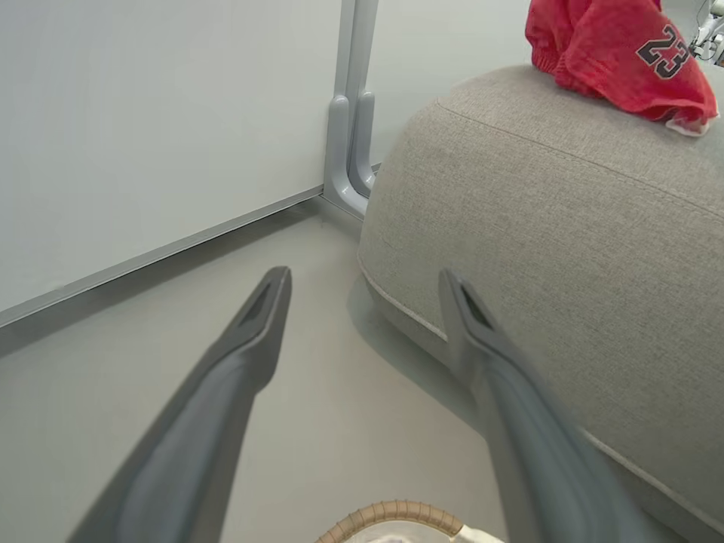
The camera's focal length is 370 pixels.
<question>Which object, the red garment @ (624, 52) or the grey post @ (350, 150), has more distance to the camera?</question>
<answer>grey post</answer>
